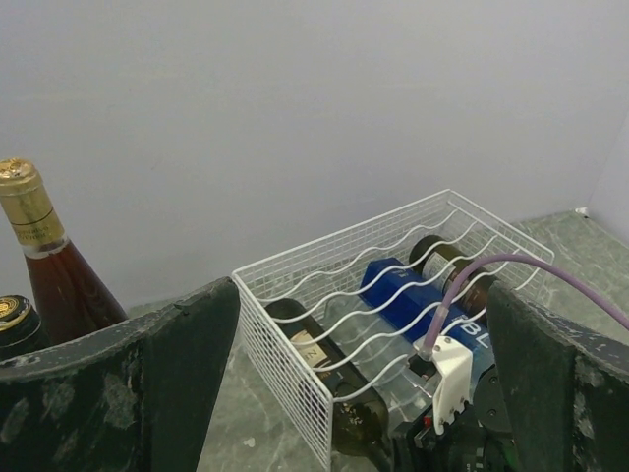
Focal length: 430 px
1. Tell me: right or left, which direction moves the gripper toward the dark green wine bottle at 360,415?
left
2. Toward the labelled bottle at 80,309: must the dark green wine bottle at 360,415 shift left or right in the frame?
left
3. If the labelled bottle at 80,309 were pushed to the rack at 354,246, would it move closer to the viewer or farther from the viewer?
farther
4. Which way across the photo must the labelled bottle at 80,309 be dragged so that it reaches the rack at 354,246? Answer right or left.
right
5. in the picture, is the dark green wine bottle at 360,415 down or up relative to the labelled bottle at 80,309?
down
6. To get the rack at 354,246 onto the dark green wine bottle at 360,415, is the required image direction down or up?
down
